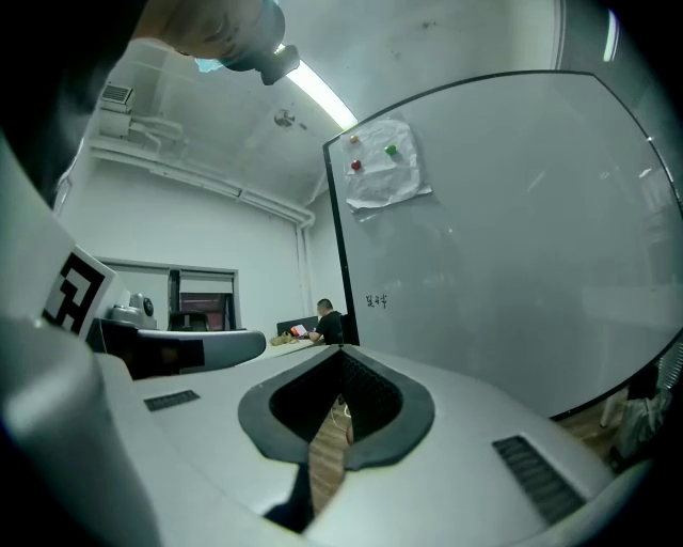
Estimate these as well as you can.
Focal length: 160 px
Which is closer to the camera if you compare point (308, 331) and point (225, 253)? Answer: Point (225, 253).
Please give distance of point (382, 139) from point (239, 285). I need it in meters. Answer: Roughly 2.25 meters.
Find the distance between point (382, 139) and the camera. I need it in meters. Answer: Roughly 0.37 meters.
